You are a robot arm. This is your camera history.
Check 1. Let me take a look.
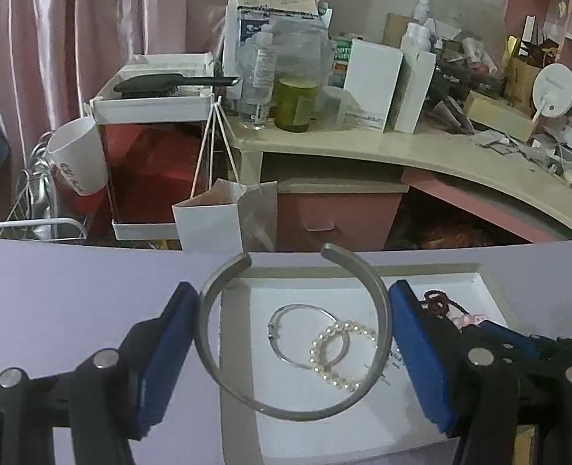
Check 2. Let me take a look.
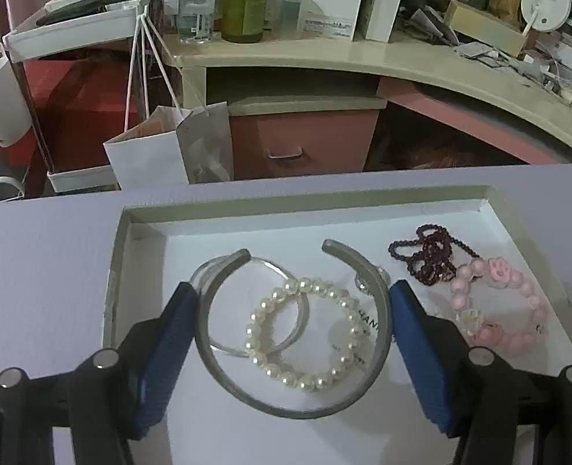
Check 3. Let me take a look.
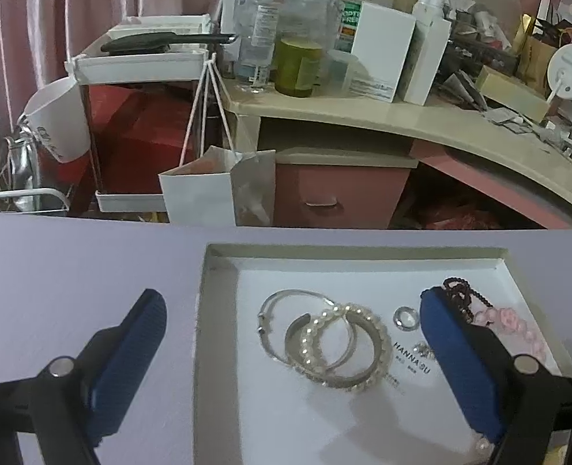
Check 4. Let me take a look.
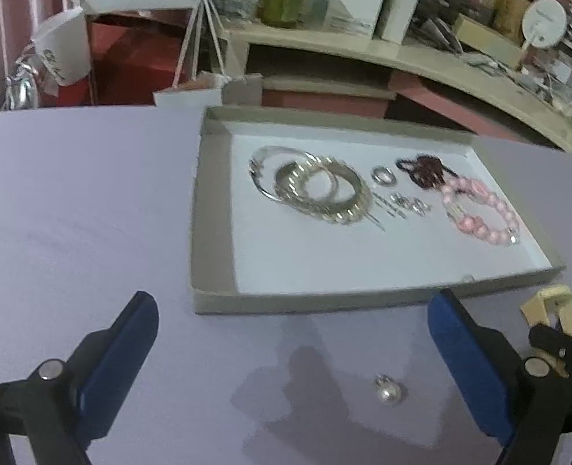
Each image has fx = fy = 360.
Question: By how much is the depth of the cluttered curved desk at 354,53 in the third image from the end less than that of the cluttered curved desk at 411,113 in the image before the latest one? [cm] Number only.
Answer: 10.4

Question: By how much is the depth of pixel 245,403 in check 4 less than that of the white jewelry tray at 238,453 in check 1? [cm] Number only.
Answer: 5.2

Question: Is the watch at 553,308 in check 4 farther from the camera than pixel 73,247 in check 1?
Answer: No

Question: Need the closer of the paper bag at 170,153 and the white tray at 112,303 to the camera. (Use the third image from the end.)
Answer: white tray

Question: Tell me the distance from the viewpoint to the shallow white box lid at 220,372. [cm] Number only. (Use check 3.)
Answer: 22.2

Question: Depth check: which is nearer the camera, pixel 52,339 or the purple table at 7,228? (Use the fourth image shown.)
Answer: pixel 52,339

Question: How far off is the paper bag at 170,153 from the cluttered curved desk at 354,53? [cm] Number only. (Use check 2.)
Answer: 35.4

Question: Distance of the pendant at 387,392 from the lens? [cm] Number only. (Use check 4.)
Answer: 17.7

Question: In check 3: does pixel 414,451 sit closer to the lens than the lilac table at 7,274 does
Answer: Yes

